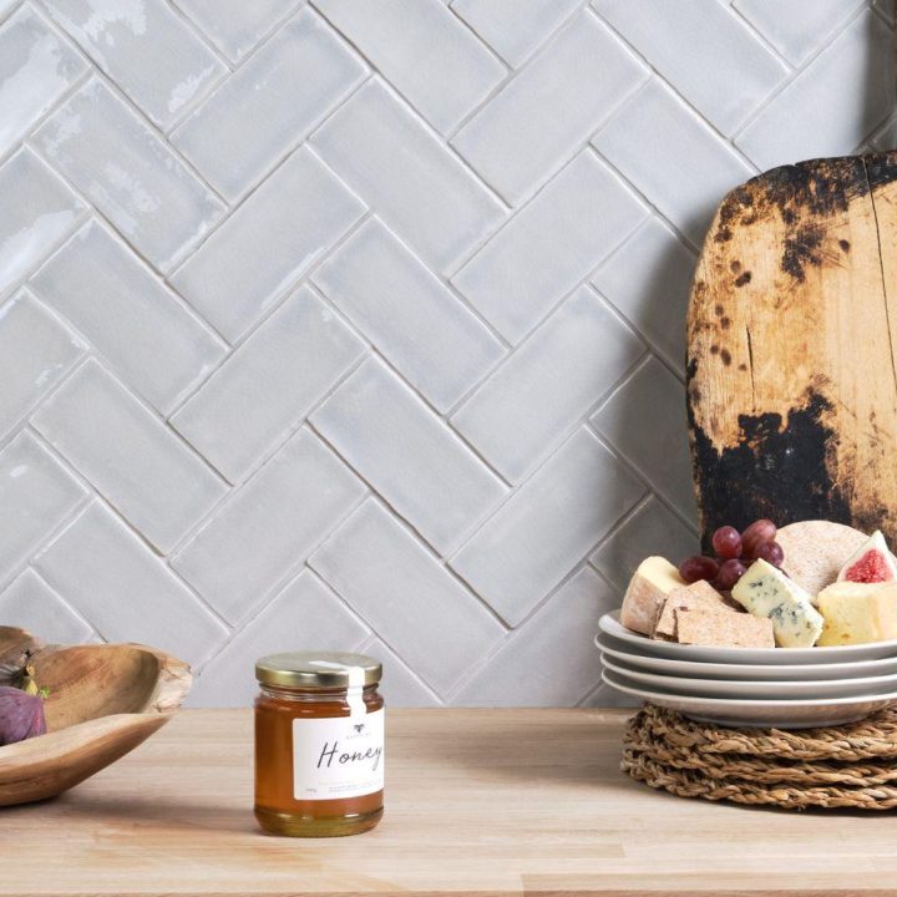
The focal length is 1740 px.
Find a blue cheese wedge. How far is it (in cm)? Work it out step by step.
Pixel: (780, 604)
Endpoints: (746, 572), (815, 639)
Size in the image = √((815 - 746)² + (639 - 572)²) = 96 px
Real size ≈ 5.4 cm
Distance from the camera = focal length · real size / size in the image = 1740 · 5.4 / 96 = 97.9 cm
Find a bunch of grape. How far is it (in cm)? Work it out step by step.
Pixel: (734, 555)
Endpoints: (683, 578), (775, 536)
Size in the image = √((775 - 683)² + (578 - 536)²) = 101 px
Real size ≈ 5.9 cm
Distance from the camera = focal length · real size / size in the image = 1740 · 5.9 / 101 = 101.6 cm
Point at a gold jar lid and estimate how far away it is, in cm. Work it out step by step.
Pixel: (318, 669)
Endpoints: (256, 669), (381, 670)
Size in the image = √((381 - 256)² + (670 - 669)²) = 125 px
Real size ≈ 6.6 cm
Distance from the camera = focal length · real size / size in the image = 1740 · 6.6 / 125 = 91.9 cm
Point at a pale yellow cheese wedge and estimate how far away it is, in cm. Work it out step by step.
Pixel: (648, 593)
Endpoints: (631, 628), (665, 558)
Size in the image = √((665 - 631)² + (628 - 558)²) = 78 px
Real size ≈ 4.5 cm
Distance from the camera = focal length · real size / size in the image = 1740 · 4.5 / 78 = 100.4 cm
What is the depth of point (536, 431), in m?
1.217
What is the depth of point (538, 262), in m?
1.215
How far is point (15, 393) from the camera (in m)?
1.207
